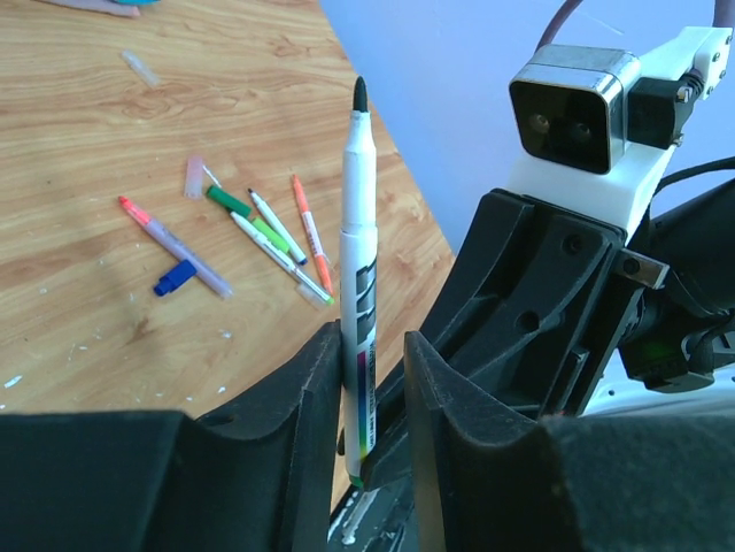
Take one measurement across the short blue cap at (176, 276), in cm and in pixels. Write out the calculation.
Real size ≈ 3.4 cm
Edge pixels: (155, 294), (192, 264)
Size in pixels = √((192 - 155)² + (294 - 264)²) = 48 px
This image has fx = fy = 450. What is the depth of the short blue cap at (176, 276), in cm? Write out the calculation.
Depth = focal length × real size / size in pixels = 450 × 3.4 / 48 = 31.9 cm
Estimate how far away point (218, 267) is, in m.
0.365
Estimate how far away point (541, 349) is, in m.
0.180
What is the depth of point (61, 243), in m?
0.278
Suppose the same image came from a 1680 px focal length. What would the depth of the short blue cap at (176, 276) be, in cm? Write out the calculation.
Depth = focal length × real size / size in pixels = 1680 × 3.4 / 48 = 119.0 cm
